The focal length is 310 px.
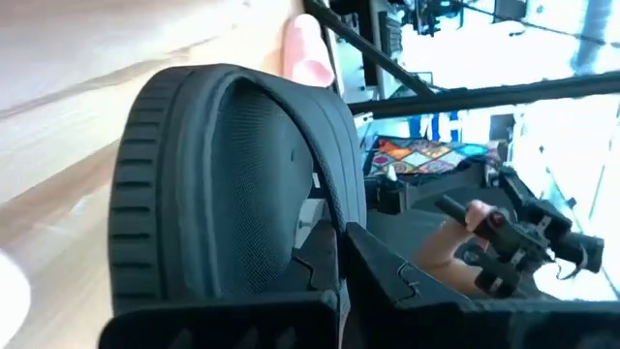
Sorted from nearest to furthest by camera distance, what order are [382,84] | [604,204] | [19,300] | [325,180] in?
[325,180] < [19,300] < [382,84] < [604,204]

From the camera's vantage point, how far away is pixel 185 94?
99 millimetres

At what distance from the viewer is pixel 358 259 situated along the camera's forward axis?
0.080m

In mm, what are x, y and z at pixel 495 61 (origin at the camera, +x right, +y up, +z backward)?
(1949, 1239, -3311)

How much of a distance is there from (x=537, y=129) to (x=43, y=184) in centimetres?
436.1

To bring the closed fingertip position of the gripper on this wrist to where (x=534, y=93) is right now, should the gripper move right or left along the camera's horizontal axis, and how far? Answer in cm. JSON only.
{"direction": "right", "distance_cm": 41.4}

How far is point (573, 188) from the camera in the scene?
332.7 cm

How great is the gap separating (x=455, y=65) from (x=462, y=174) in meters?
3.304

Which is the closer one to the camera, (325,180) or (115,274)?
(115,274)

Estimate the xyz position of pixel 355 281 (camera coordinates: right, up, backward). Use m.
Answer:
(0.012, -0.028, -0.086)

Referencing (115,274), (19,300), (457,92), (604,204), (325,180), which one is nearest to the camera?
(115,274)

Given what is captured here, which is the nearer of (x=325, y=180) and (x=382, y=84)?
(x=325, y=180)

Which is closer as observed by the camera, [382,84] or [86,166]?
[86,166]

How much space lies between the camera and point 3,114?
18.0cm

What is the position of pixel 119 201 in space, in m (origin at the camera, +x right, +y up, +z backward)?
(-0.052, -0.006, -0.083)

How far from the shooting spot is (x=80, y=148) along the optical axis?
0.219m

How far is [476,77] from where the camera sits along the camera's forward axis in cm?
344.0

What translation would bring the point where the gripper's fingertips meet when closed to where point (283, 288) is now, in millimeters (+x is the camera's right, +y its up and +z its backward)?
(-16, -3, 47)

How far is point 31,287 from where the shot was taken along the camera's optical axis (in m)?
0.190

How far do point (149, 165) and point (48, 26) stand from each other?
0.196 metres

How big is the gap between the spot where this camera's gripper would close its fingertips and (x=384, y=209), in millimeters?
746

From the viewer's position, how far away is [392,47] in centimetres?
108.7

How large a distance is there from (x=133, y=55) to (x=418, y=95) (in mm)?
558

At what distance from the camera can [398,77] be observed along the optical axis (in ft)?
2.135

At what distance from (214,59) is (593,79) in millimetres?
653

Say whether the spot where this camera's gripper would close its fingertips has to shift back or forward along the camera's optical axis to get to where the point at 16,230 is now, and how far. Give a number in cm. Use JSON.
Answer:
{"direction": "forward", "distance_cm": 7.5}

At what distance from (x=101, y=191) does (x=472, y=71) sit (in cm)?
392.1
